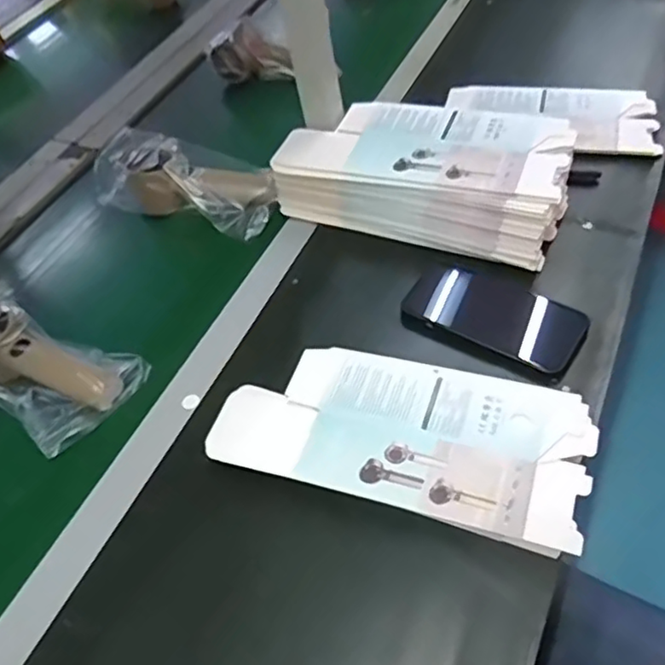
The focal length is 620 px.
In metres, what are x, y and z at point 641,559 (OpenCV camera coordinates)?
(0.888, 0.653, 1.684)

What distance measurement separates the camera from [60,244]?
735 mm

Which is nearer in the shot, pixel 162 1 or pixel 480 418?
pixel 480 418

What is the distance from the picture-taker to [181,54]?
2.895 ft

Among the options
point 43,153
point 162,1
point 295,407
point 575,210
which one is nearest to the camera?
point 295,407

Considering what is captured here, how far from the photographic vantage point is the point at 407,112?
0.646 m

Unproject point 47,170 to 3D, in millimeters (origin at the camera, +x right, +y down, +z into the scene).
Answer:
(-350, -195, 804)

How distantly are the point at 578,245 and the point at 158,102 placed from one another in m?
0.598

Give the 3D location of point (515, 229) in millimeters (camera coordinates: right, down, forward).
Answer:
(161, -88, 552)

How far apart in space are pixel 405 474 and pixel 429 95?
52.9 centimetres

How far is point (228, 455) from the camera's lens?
0.453 meters

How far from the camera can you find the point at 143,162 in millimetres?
680

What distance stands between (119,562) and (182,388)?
0.544ft

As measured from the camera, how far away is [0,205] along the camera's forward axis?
78.0 cm

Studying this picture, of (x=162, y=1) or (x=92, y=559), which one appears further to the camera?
(x=162, y=1)

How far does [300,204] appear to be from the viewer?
649 mm

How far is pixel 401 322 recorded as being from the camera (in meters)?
0.560

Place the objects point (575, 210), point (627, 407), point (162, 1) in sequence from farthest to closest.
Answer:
1. point (627, 407)
2. point (162, 1)
3. point (575, 210)

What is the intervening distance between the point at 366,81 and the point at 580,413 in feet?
2.773

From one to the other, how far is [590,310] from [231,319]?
0.320 m

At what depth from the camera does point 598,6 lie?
95.5cm

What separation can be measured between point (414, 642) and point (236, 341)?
11.56 inches

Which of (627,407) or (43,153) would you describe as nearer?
(43,153)
